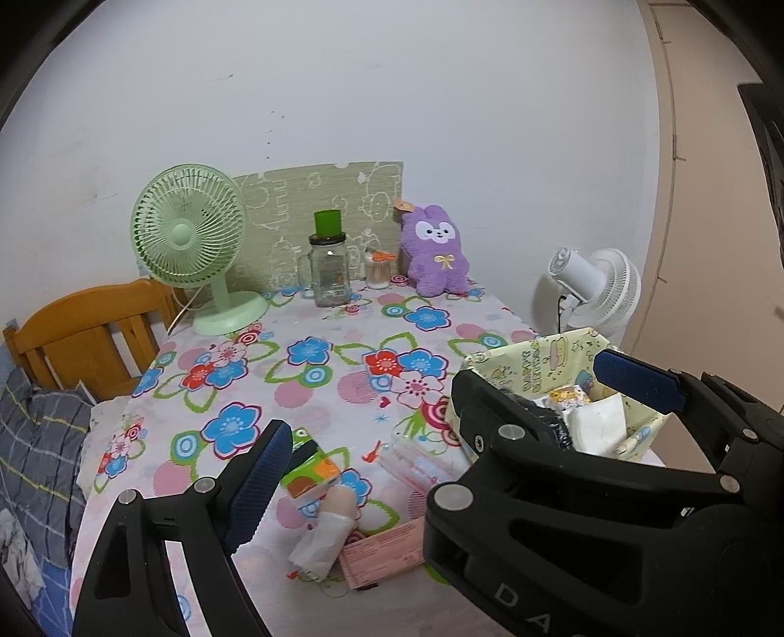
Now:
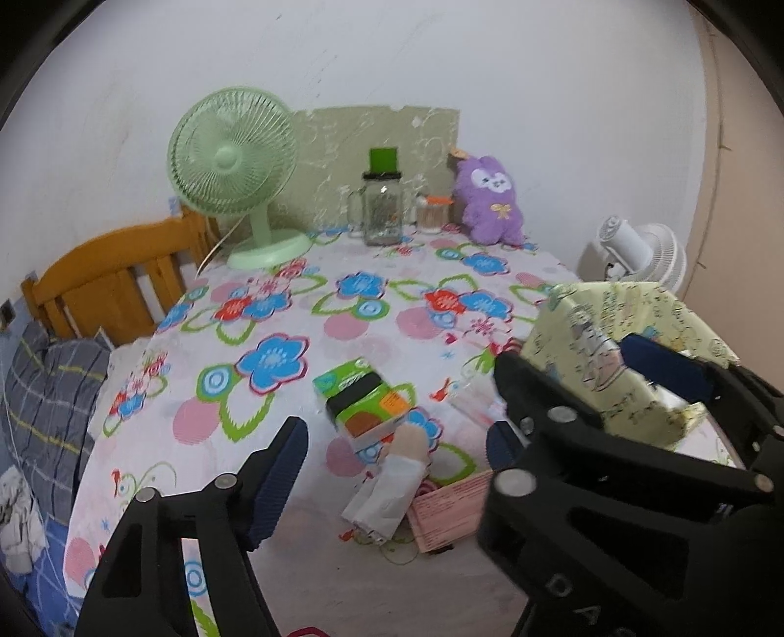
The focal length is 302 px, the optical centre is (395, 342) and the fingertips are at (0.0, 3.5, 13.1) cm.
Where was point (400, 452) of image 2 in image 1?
[331, 509]
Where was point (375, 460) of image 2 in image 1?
[314, 515]
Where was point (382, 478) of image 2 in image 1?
[317, 530]
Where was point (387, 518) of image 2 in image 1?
[321, 561]
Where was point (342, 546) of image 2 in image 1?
[290, 582]
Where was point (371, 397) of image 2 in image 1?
[308, 464]
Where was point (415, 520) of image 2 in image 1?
[345, 563]
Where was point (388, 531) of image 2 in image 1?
[322, 572]
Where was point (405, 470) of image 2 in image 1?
[335, 524]
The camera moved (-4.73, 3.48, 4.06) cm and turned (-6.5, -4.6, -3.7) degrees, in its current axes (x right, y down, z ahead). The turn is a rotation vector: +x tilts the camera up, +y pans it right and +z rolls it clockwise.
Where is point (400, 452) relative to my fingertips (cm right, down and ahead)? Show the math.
Match in image 1: (331, 509)
Lens distortion: too large to triangulate
Estimated depth ≈ 19.9 cm
Right of the camera ≈ 0.4 cm
Down from the camera ≈ 7.6 cm
From the fingertips = (right, down, depth) − fingertips = (0.4, 7.6, 19.9) − (0.0, 3.5, 13.1) = (0.4, 4.1, 6.8) cm
Would the fingertips close on that exact spot? no
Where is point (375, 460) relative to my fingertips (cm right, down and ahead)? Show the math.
Match in image 1: (314, 515)
Lens distortion: too large to triangulate
Estimated depth ≈ 21.5 cm
Right of the camera ≈ -1.5 cm
Down from the camera ≈ 8.9 cm
From the fingertips = (right, down, depth) − fingertips = (-1.5, 8.9, 21.5) − (0.0, 3.5, 13.1) = (-1.5, 5.4, 8.4) cm
Would the fingertips close on that exact spot? no
